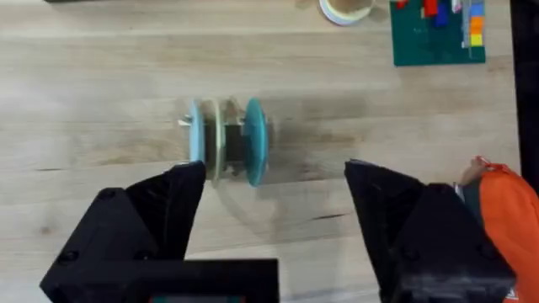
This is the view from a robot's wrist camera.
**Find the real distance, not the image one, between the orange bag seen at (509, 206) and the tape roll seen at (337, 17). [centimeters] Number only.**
37.7

